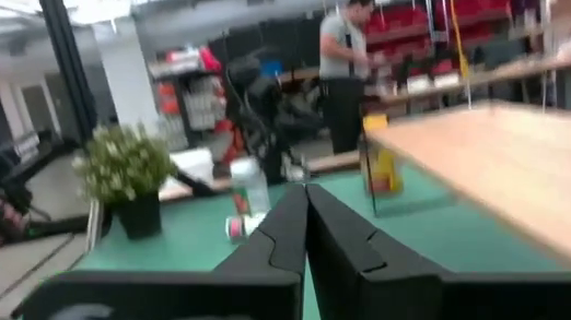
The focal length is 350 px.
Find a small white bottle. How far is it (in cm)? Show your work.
Pixel: (248, 180)
Opposite edges: (244, 157), (254, 214)
Span in pixels = √((254 - 244)² + (214 - 157)²) = 58 px
Actual span ≈ 9.7 cm
Depth = focal length × actual span / span in pixels = 350 × 9.7 / 58 = 58.5 cm
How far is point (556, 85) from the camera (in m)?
2.77
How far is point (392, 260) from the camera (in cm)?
6.0
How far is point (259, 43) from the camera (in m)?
3.93
